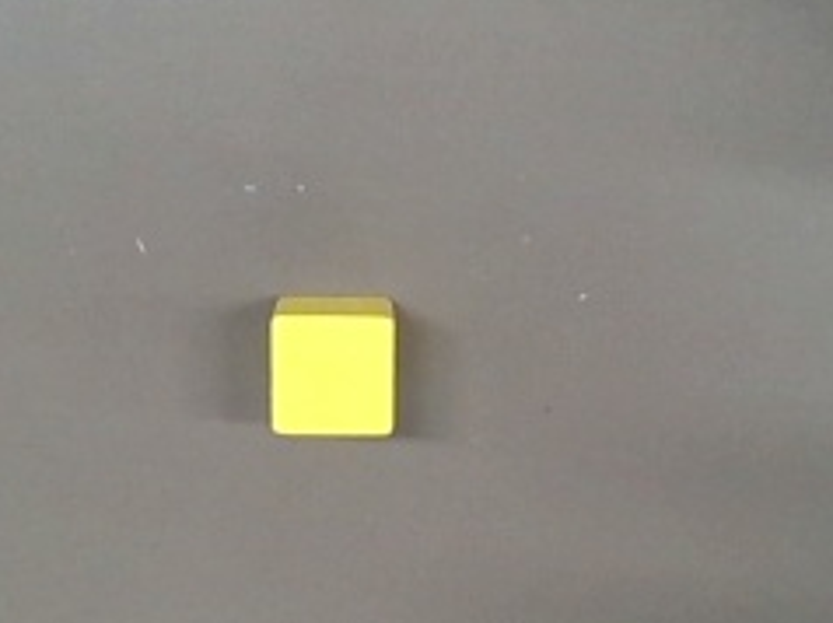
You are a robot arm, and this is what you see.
- The yellow block at x=330, y=344 less wide than 2 cm? (Y/N)
- N
